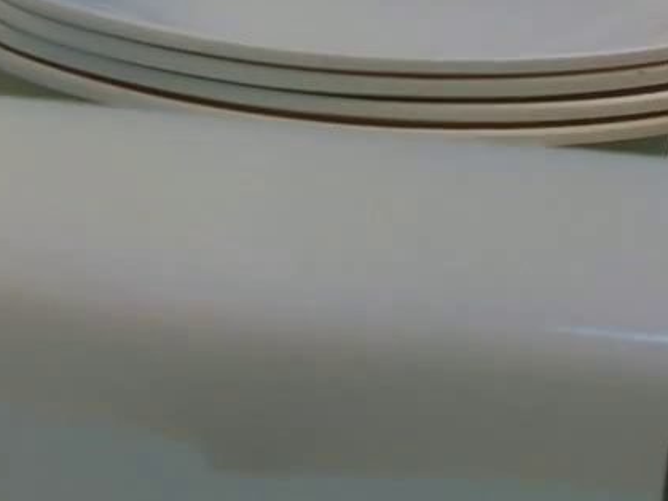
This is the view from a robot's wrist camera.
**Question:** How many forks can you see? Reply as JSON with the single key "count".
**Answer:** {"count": 0}

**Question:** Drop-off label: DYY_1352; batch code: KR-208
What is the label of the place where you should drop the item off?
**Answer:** DYY_1352

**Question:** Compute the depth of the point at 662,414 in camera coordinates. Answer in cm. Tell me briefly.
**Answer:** The point at 662,414 is at a depth of 12.5 cm.

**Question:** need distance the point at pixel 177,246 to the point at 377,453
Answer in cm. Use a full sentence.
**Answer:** The 3D distance between the point at pixel 177,246 and the point at 377,453 comes to 2.5 cm.

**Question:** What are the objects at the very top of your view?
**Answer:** A stack of plates

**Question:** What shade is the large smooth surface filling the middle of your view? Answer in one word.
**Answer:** Grey

